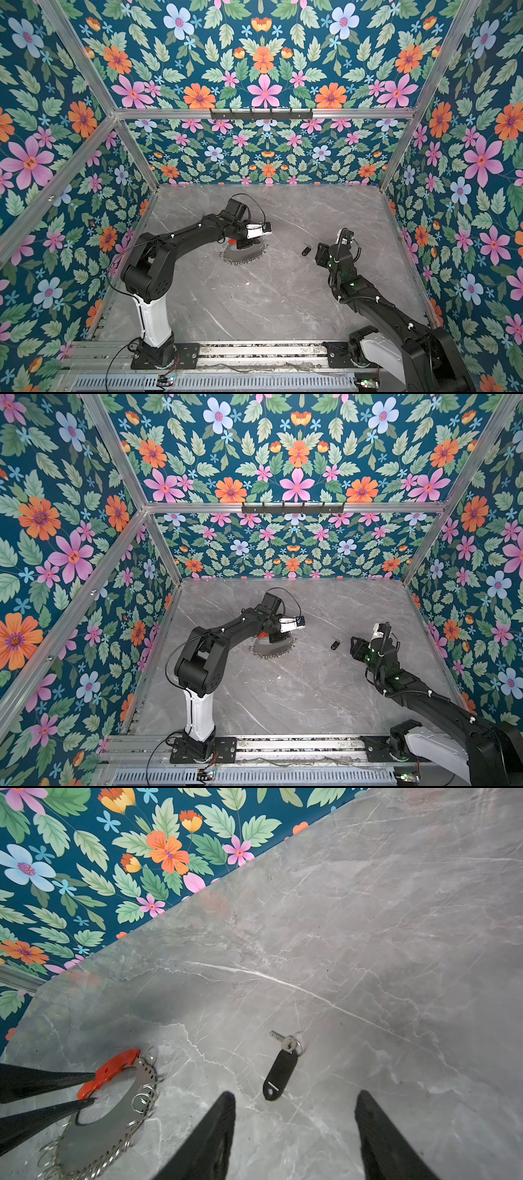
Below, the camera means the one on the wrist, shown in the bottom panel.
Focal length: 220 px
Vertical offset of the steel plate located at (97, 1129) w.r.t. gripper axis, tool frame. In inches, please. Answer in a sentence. Shift 8.2 inches down to line up.
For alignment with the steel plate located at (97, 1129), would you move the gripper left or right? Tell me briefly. Left, as far as I can tell.
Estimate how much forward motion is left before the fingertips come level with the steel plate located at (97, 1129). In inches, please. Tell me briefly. 4.4 inches along the approach axis.
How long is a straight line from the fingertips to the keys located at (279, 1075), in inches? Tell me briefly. Looks like 5.0 inches.
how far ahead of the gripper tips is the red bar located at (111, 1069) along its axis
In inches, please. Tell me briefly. The red bar located at (111, 1069): 6.8 inches.
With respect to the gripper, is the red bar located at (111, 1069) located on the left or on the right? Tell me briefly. My answer: left.
